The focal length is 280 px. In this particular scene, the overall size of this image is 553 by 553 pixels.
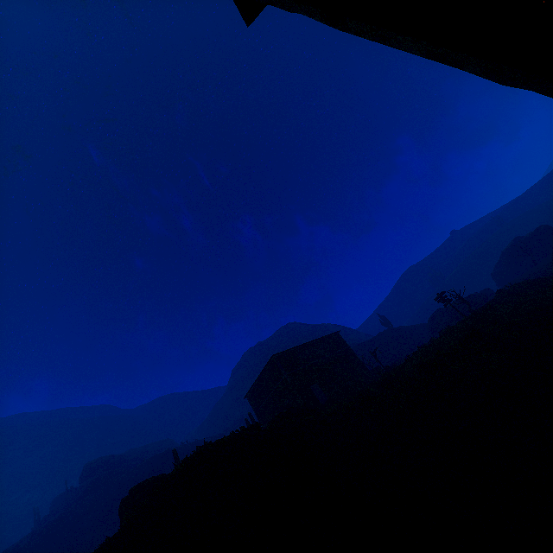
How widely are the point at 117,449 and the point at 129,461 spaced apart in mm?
34252

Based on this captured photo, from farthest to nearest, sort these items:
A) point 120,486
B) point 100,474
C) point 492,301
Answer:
point 100,474
point 120,486
point 492,301

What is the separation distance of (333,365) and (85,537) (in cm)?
3979

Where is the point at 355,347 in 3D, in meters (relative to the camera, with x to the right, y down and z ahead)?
(14.07, 12.69, 49.22)

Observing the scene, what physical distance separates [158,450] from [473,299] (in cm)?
6381

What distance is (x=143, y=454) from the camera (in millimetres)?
55344

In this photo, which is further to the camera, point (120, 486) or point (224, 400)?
point (224, 400)

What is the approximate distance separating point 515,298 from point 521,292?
1.85 meters

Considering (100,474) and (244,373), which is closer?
(100,474)

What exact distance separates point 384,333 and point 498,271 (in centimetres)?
2280

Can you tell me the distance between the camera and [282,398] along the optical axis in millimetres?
26156

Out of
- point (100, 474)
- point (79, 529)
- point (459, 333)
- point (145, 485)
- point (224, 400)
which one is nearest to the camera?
point (145, 485)

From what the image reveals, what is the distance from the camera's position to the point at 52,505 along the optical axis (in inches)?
1948

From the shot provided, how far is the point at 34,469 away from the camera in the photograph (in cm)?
6938

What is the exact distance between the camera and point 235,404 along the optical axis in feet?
213

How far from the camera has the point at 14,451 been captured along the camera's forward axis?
7794cm

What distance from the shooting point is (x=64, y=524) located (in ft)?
126

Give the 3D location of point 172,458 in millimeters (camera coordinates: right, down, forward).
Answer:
(-16828, 29396, 44688)

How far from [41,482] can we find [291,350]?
7752 cm

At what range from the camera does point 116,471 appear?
155 feet

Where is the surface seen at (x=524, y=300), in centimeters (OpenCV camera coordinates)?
(1742, 167, 1945)

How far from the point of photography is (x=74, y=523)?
38062mm

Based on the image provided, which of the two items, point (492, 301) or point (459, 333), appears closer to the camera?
point (459, 333)
